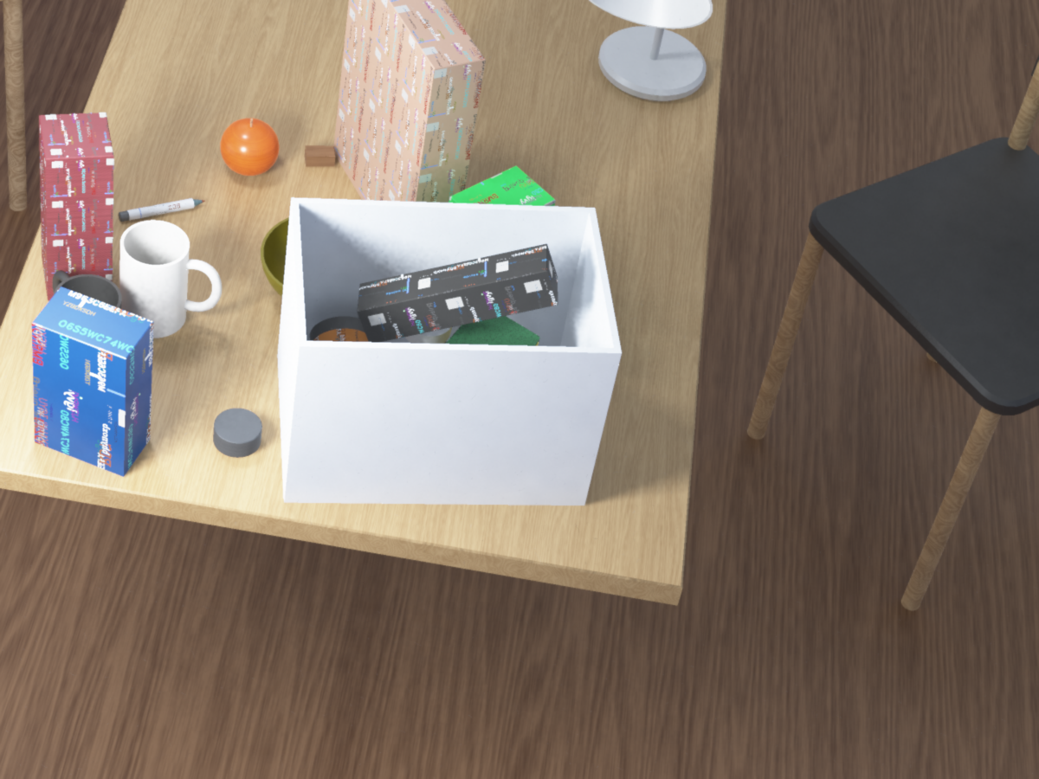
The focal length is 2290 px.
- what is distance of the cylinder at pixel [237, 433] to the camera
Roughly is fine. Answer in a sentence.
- The cylinder at pixel [237, 433] is at a depth of 2.3 m.
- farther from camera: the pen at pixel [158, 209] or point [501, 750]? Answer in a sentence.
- Ranking the pen at pixel [158, 209] and point [501, 750] by depth, the farther comes out as point [501, 750].
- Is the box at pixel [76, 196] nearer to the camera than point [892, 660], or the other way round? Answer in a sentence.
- Looking at point [892, 660] and the box at pixel [76, 196], the camera sits closer to the box at pixel [76, 196].
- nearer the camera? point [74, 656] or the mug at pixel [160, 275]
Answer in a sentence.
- Of point [74, 656] and the mug at pixel [160, 275], the shallower in depth is the mug at pixel [160, 275].
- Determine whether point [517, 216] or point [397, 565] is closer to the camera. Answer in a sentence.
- Weighing point [517, 216] against point [397, 565] for camera distance, the nearer is point [517, 216].
